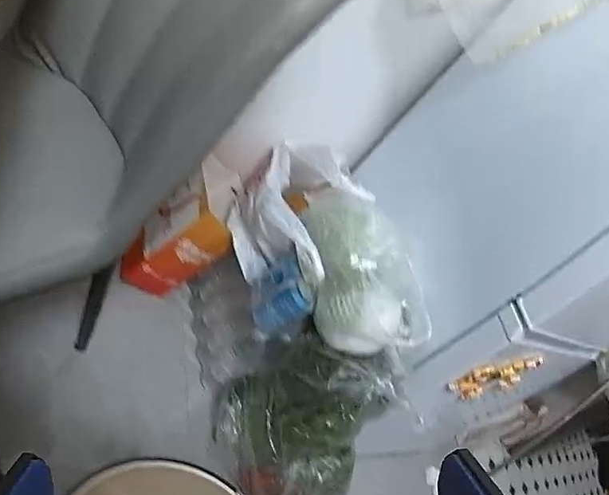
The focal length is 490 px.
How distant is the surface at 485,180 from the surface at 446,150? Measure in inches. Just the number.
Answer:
4.5
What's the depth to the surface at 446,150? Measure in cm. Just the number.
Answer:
90.9
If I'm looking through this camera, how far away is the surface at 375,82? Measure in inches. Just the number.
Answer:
38.8
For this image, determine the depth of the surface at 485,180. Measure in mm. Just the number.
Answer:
827
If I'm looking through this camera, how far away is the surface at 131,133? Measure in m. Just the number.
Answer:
0.609
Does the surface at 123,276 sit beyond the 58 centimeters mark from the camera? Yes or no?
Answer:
yes
